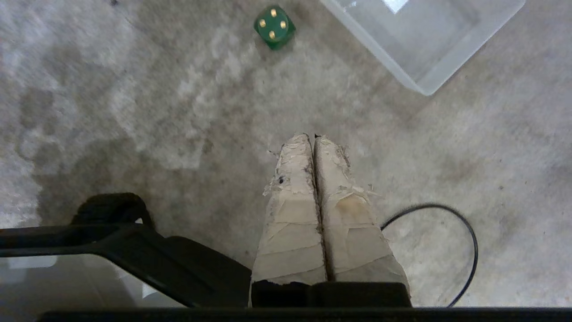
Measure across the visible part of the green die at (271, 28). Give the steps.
Real size ≈ 4.9 cm
Edges: (261, 37), (287, 16)
Apparent size = √((287 - 261)² + (37 - 16)²) = 33 px
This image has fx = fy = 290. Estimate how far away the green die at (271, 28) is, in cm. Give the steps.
Distance from the camera = focal length × real size / apparent size = 290 × 4.9 / 33 = 43.1 cm
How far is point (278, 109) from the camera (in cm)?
50.0
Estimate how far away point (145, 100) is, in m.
0.509
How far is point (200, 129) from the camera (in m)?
0.514
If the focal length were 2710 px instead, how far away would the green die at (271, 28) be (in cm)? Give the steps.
Distance from the camera = focal length × real size / apparent size = 2710 × 4.9 / 33 = 402.4 cm
